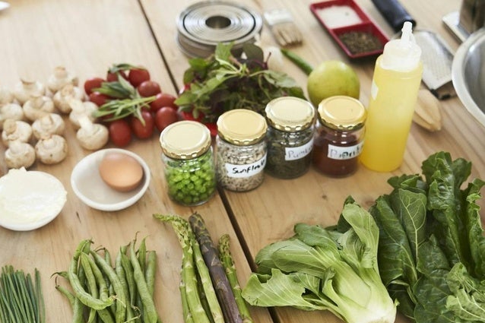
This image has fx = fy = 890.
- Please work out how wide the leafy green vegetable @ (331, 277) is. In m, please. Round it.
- 0.15 metres
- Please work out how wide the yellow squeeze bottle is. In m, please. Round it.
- 0.05 metres
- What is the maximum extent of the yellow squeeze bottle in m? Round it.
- 0.18 metres
